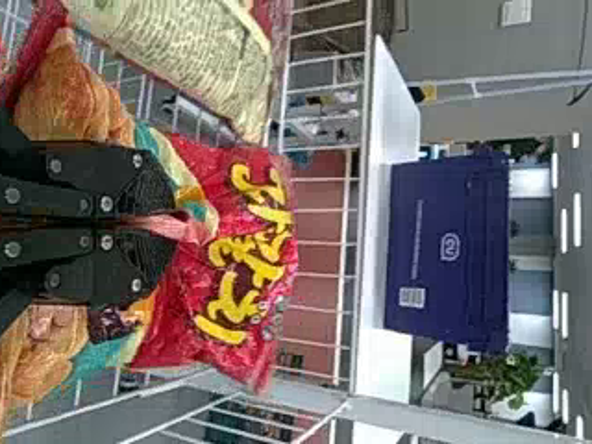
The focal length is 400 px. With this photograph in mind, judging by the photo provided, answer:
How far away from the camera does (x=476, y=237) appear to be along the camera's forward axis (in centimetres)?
104.2

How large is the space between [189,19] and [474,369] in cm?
837.7

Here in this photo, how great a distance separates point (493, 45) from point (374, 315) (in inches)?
60.47

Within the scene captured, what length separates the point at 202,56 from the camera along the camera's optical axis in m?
0.24

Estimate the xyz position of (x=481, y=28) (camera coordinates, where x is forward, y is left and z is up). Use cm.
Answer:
(190.0, -90.3, 94.0)

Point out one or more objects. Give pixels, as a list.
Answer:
- red snack bag (232, 269)

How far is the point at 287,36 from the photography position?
359 mm

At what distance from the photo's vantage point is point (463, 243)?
41.56 inches

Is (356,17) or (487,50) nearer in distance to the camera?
(356,17)

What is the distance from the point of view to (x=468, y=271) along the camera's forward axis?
3.397ft

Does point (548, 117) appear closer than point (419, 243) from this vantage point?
No

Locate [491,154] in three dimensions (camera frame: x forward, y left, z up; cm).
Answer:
(105.2, -52.3, 18.1)

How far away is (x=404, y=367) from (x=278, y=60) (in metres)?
1.26

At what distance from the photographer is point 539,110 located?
6.407 ft

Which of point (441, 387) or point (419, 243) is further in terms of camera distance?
point (441, 387)

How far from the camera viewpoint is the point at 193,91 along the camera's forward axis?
0.846 ft

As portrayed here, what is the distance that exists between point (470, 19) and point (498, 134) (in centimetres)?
65.2

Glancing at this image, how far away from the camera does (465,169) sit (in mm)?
1082
